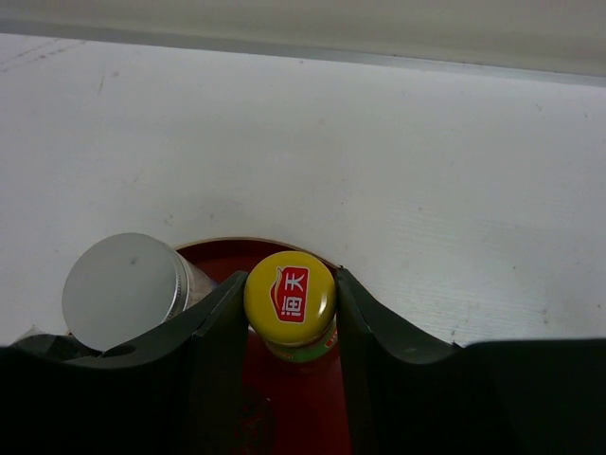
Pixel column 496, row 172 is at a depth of 13.7 inches.
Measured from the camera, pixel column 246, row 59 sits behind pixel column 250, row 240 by 4.0 inches.
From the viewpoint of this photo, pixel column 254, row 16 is 16.3 inches away.
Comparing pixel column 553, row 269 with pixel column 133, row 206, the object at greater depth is pixel column 133, row 206.
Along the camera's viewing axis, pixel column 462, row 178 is 13.7 inches out.
